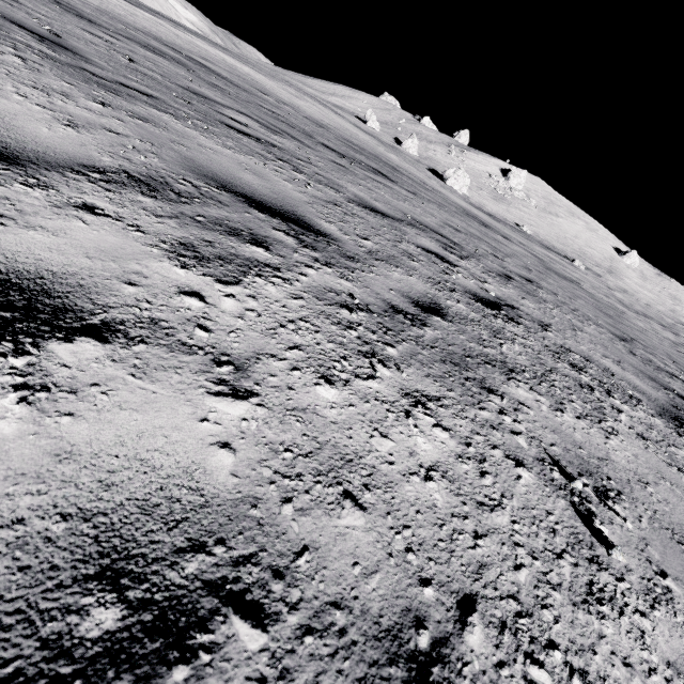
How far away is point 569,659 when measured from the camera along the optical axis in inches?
35.7

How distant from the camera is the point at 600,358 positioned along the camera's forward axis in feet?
13.3

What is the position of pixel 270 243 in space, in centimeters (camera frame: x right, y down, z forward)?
(-44, -61, 210)

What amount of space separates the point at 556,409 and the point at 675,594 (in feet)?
3.35

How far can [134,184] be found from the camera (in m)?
1.92

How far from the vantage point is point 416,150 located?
46.8 metres

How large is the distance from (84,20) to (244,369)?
10143 mm

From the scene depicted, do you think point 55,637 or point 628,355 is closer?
point 55,637

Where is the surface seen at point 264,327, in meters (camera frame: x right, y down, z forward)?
(-0.33, -0.06, 1.45)

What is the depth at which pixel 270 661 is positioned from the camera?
2.19 feet

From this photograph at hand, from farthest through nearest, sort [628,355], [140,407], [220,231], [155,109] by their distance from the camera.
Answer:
[628,355], [155,109], [220,231], [140,407]

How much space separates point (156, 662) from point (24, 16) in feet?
24.4

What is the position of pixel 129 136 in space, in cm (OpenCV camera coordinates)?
(-151, -146, 243)

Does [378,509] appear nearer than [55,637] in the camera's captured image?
No

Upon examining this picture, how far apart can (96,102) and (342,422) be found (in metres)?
3.27

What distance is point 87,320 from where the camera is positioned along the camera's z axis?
1101 millimetres

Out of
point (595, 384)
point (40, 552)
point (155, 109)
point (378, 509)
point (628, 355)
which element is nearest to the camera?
point (40, 552)

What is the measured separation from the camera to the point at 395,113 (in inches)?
3029

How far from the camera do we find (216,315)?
1.38 meters

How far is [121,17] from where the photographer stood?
12344mm

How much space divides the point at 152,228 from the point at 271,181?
1978 millimetres

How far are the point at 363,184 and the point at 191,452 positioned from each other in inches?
255
